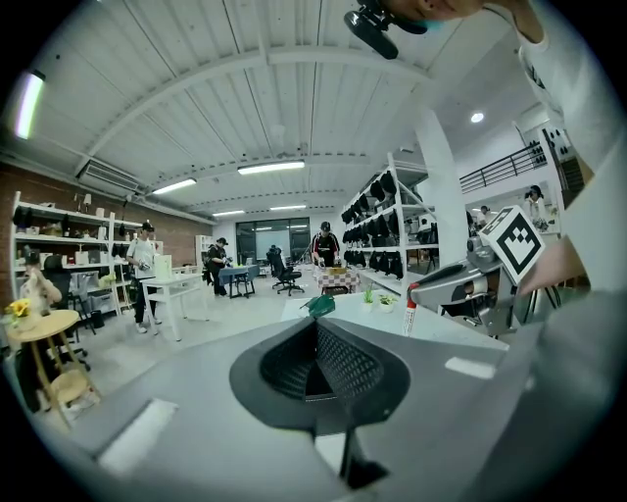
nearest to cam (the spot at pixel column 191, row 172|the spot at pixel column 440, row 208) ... the spot at pixel column 440, row 208
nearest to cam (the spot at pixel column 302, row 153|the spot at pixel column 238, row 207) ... the spot at pixel column 302, row 153
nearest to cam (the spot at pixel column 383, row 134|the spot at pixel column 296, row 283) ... the spot at pixel column 383, row 134
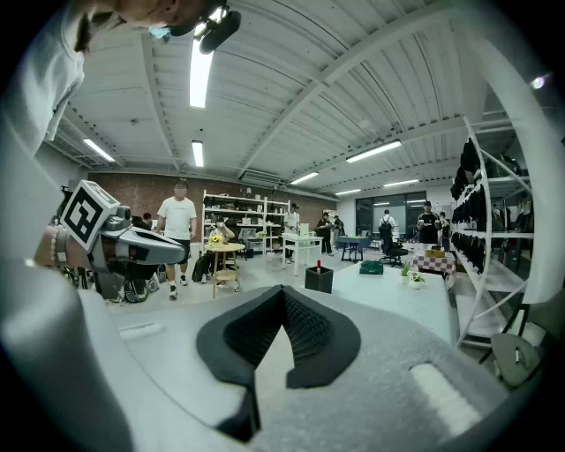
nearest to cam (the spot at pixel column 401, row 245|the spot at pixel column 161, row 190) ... the spot at pixel column 401, row 245
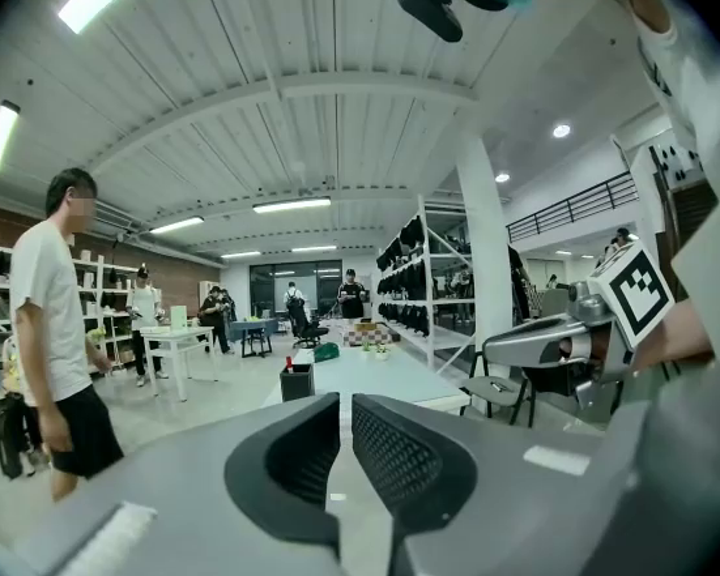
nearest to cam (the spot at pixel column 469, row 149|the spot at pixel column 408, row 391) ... the spot at pixel column 408, row 391
